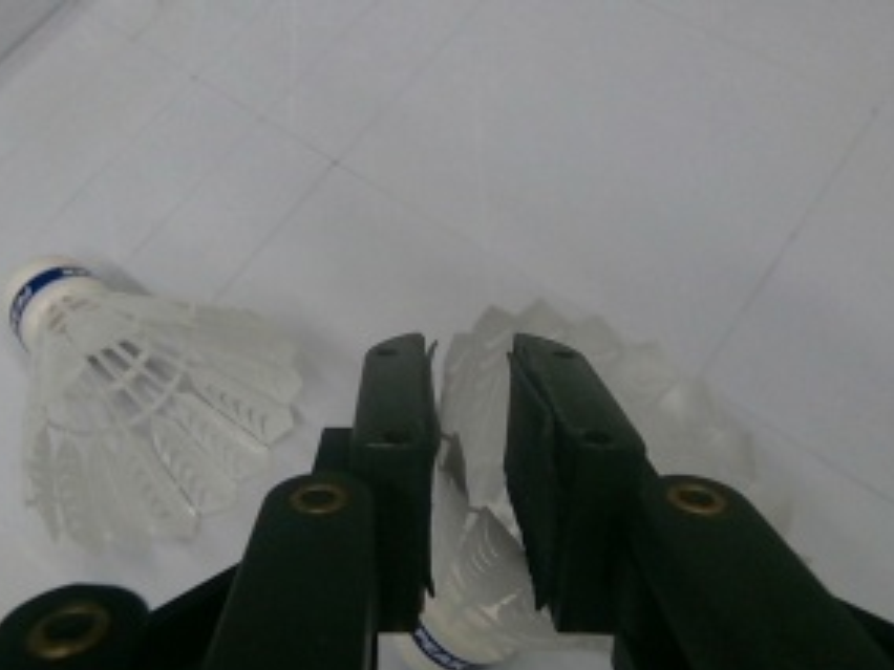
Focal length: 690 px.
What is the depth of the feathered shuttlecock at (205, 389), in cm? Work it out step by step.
Actual size ≈ 7.3 cm
Edges: (31, 406), (300, 381)
Size in the image = √((300 - 31)² + (406 - 381)²) = 270 px
Distance from the camera = focal length × actual size / size in the image = 690 × 7.3 / 270 = 18.7 cm
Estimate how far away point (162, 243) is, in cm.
20.0
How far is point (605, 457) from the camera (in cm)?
7.7
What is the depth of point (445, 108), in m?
0.208
